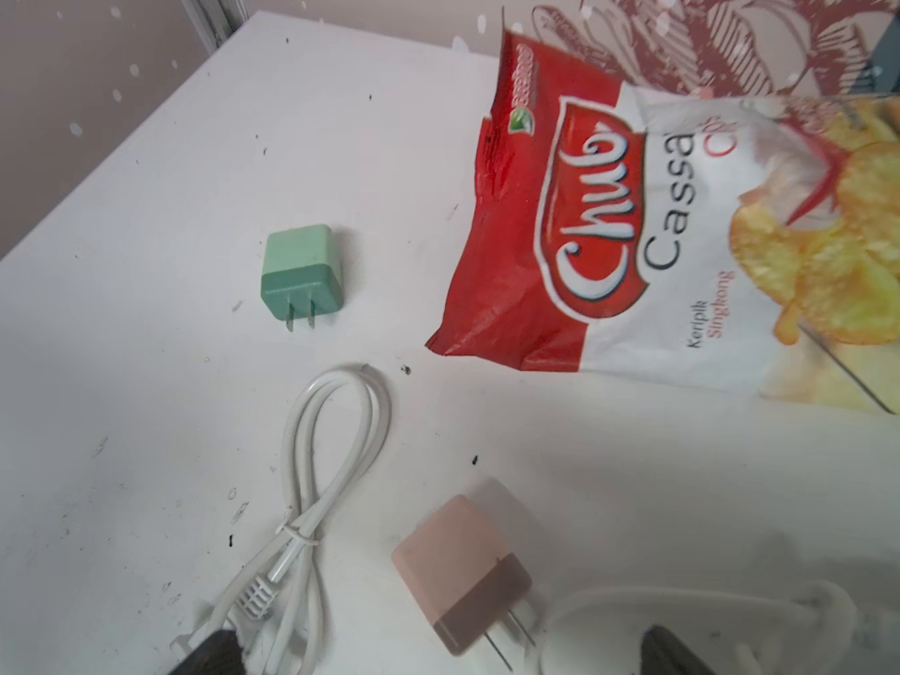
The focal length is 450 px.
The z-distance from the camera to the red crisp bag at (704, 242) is 8 inches.
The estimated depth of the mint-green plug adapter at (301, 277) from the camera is 10 inches.
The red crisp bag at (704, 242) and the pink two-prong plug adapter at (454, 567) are 7 inches apart.
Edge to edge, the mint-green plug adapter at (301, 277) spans 2 inches.
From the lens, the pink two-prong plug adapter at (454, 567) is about 7 inches away.
